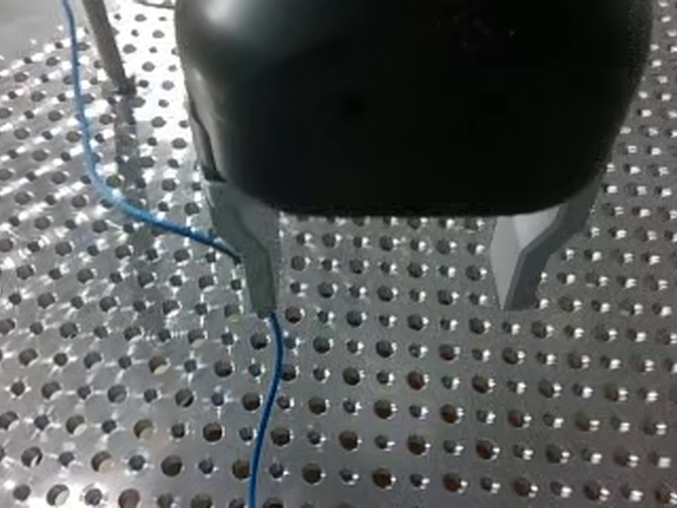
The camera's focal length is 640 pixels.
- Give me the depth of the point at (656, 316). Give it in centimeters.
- 29.6 cm
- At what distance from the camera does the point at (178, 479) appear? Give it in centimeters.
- 25.3 cm
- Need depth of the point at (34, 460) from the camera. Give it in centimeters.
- 26.2 cm
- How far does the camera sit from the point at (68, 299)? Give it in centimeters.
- 29.6 cm
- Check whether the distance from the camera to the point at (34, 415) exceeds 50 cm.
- nope
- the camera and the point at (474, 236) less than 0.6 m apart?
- yep
